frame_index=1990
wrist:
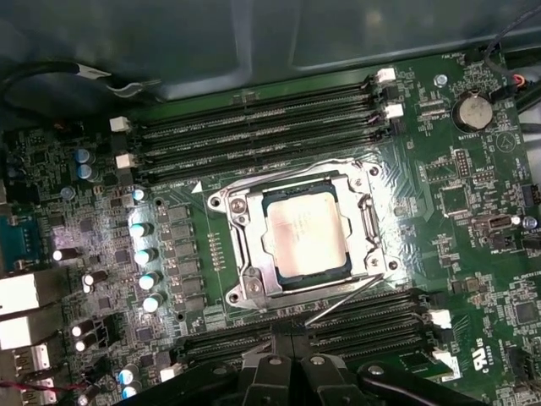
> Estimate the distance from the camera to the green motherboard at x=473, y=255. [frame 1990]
19.8 centimeters
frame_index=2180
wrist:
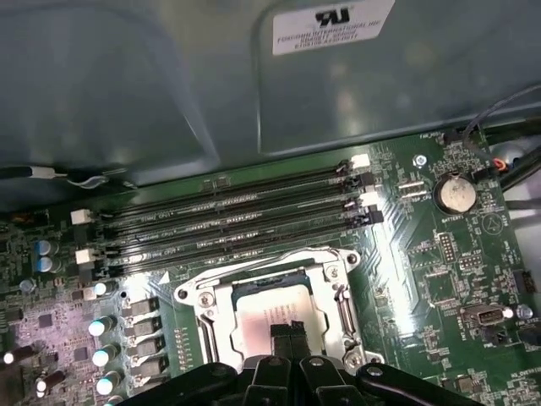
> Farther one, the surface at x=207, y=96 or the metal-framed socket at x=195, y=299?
The metal-framed socket at x=195, y=299
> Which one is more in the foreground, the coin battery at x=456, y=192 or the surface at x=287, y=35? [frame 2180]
The surface at x=287, y=35
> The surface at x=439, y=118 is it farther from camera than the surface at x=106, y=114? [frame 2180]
Yes
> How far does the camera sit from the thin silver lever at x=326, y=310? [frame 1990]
19.1 centimeters
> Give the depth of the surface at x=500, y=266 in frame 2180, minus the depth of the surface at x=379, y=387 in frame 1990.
8.5 centimeters
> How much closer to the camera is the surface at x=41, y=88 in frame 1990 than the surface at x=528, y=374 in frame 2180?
2.8 centimeters
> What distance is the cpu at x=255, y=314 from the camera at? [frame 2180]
17.3 centimeters
